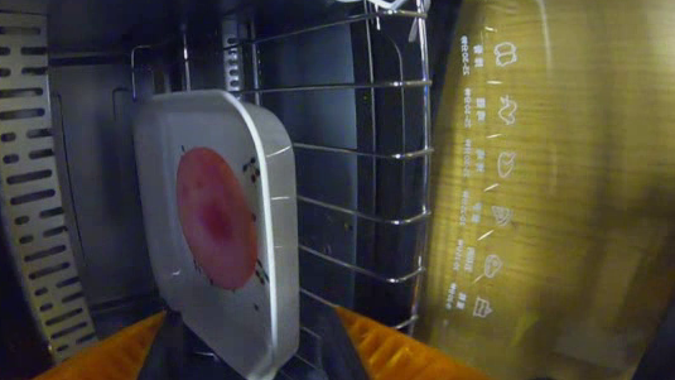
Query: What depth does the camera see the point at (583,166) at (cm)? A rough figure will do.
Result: 12 centimeters
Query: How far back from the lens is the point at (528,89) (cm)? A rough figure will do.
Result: 12 centimeters
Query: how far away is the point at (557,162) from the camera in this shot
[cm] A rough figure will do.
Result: 12 centimeters
